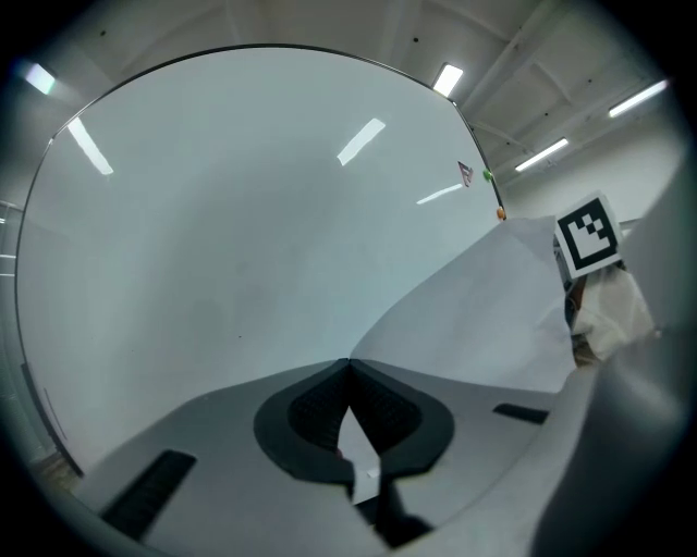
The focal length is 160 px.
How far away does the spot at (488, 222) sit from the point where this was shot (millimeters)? 268
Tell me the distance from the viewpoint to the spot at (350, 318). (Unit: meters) 0.156
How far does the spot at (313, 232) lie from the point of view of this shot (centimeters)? 14.8
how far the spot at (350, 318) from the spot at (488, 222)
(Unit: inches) 13.6
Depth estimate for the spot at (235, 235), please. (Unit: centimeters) 12.4
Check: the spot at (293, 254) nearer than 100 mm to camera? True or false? false
